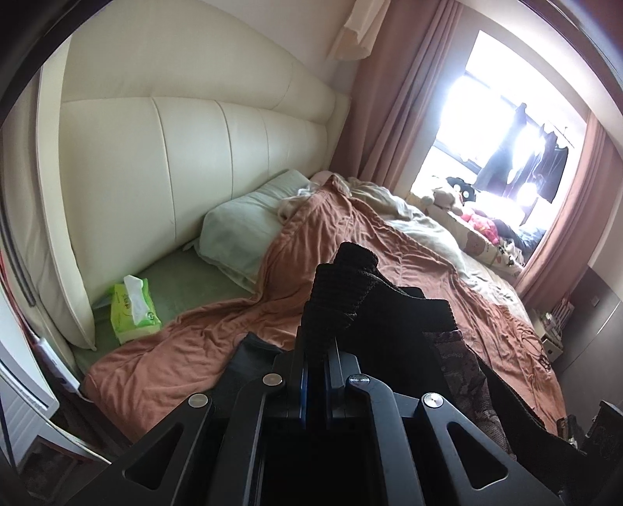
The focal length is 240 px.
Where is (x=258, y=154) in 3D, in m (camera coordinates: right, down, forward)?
(-0.172, -0.363, 0.682)

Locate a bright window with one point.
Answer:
(503, 127)

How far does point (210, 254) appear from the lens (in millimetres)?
564

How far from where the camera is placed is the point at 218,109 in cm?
45.8

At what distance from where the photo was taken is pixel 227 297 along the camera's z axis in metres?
0.537

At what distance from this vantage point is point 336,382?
8.2 cm

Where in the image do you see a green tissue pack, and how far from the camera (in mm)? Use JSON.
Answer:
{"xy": [134, 308], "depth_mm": 324}

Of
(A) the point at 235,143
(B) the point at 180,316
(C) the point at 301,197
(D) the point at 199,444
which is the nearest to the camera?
(D) the point at 199,444

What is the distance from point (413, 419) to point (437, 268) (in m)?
1.108

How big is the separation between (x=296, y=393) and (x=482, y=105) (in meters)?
2.472

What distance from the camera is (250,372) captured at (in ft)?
1.210

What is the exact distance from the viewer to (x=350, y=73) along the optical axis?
120.7 centimetres

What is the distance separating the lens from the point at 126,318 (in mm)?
322

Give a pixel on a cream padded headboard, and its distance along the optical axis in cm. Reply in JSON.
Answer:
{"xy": [195, 167], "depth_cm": 45.0}

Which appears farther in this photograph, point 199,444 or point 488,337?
point 488,337

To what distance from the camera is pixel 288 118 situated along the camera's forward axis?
842mm

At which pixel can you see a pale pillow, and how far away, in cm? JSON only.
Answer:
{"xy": [241, 238], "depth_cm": 55.2}

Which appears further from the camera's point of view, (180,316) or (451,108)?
(451,108)

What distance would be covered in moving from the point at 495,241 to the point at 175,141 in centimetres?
220.1

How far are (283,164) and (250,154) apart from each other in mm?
266

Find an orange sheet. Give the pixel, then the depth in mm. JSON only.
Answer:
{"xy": [311, 250], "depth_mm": 590}

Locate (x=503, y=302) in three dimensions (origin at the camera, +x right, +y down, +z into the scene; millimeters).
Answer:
(1168, 207, 1110)
